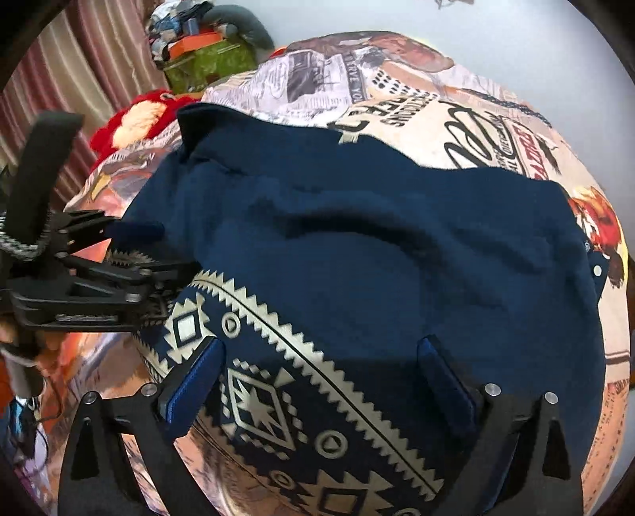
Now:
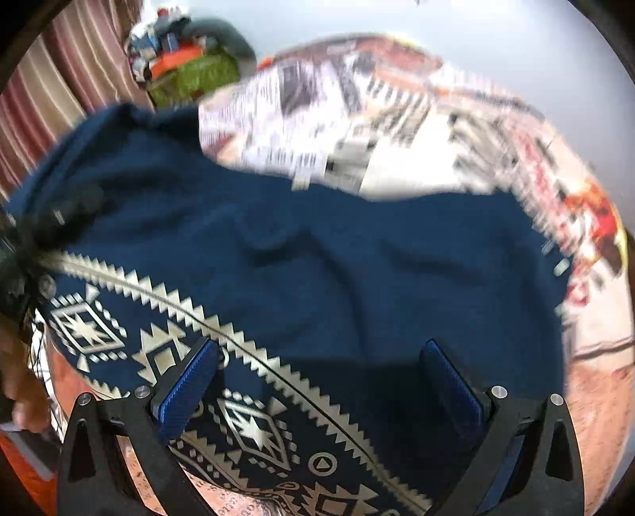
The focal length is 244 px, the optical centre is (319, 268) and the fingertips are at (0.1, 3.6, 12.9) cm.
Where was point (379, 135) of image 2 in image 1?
[372, 118]
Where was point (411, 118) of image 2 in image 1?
[410, 105]
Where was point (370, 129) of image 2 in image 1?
[365, 112]
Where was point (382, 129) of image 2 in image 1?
[377, 113]
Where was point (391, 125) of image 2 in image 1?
[388, 110]
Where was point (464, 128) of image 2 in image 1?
[463, 120]
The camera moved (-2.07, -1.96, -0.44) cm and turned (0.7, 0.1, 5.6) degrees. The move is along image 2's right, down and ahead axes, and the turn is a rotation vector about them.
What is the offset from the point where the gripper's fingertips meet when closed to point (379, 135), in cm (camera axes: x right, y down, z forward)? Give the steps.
Match in image 1: (372, 118)
Lens distortion: too large to triangulate
Depth by eye ≈ 20.5 cm
Right of the camera ≈ 5.7 cm
Down from the camera ≈ -12.7 cm
Offset = (right, down, depth) - fingertips = (5.7, -12.7, 20.5) - (0.1, 3.6, 12.9) = (5.6, -16.3, 7.6) cm
Would the fingertips close on that exact spot? no
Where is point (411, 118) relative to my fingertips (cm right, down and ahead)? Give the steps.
Match in image 1: (410, 105)
Lens distortion: too large to triangulate
Depth by eye ≈ 22.5 cm
Right of the camera ≈ 10.4 cm
Down from the camera ≈ -17.0 cm
Offset = (right, down, depth) - fingertips = (10.4, -17.0, 22.5) - (0.1, 3.6, 12.9) = (10.3, -20.6, 9.6) cm
Would the fingertips close on that exact spot? no
